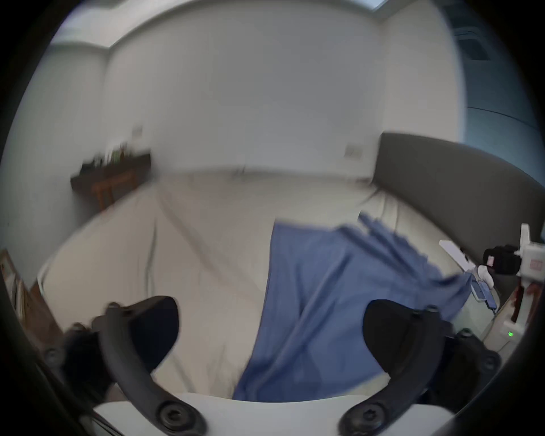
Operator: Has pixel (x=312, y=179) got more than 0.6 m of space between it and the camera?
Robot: Yes
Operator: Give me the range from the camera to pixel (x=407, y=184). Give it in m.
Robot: 0.863
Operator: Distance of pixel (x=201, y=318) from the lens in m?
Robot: 0.263
